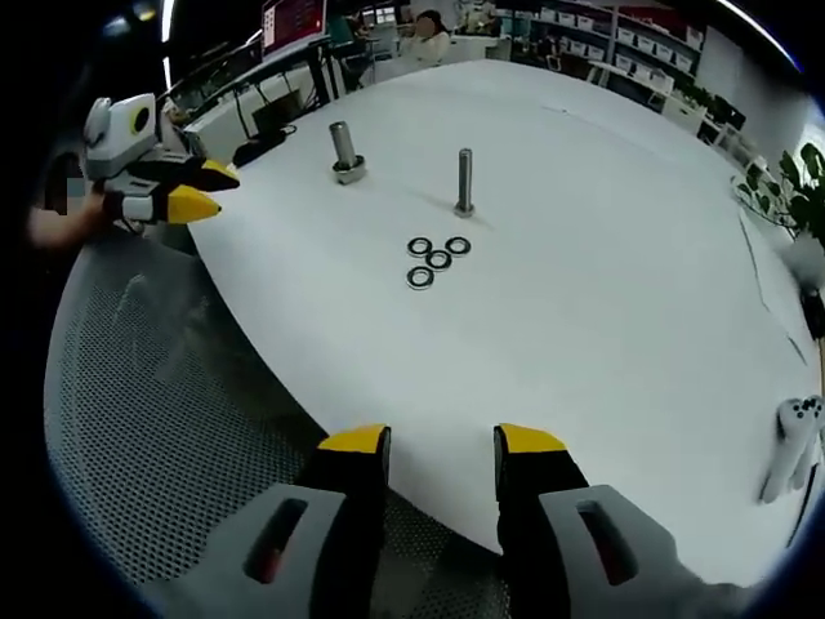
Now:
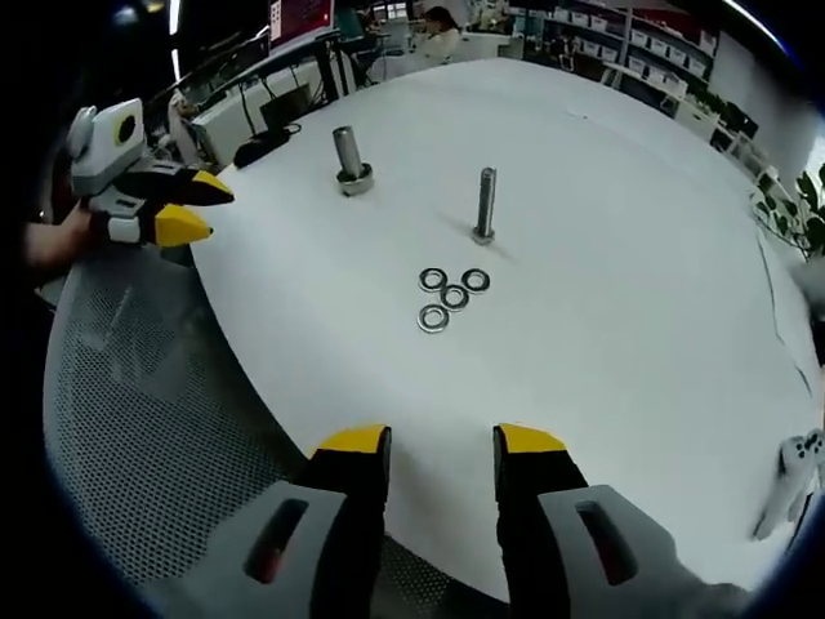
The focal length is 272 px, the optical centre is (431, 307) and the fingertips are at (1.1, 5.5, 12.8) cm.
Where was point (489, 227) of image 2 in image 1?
[469, 201]
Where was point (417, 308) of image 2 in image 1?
[405, 271]
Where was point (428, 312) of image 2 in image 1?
[416, 272]
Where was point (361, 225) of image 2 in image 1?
[353, 210]
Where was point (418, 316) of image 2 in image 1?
[406, 277]
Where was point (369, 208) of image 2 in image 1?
[361, 195]
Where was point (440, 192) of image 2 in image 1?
[425, 177]
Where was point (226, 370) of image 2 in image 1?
[231, 355]
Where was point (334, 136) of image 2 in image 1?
[330, 130]
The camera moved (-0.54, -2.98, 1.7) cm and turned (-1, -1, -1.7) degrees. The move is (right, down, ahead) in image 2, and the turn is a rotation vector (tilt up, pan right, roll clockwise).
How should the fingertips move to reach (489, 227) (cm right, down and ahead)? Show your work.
In image 1: (469, 201)
Lens distortion: too large to triangulate
Depth by eye ≈ 19.0 cm
Right of the camera ≈ 4.2 cm
Down from the camera ≈ -5.8 cm
Offset = (right, down, depth) - fingertips = (4.2, -5.8, 19.0) - (1.1, 5.5, 12.8) = (3.1, -11.3, 6.2) cm
Is that point where the fingertips would close? no
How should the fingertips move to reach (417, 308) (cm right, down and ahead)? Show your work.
In image 1: (405, 271)
Lens distortion: small
With the camera's turn undone = (405, 271) rotated by (1, 1, 1.7) degrees = (411, 266)
Parallax in y = 266 - 308 = -42 px
Pixels from centre = 266 - 307 = -41 px
Depth = (focal length · move down - pixels from centre · move ahead) / parallax = (272 · (-2.98) - (-41) · 1.7) / (-42) = (-810.56 - (-69.7)) / (-42) = -740.86 / (-42) = 17.6 cm
Right of the camera = (x - centre x) · depth / focal length = (417 - 431) · 17.6 / 272 = -0.9 cm
Down from the camera = (y - centre y) · depth / focal length = (308 - 307) · 17.6 / 272 = 0.1 cm
Offset = (right, down, depth) - fingertips = (-0.9, 0.1, 17.6) - (1.1, 5.5, 12.8) = (-2.0, -5.4, 4.8) cm
Is that point where the fingertips would close? no
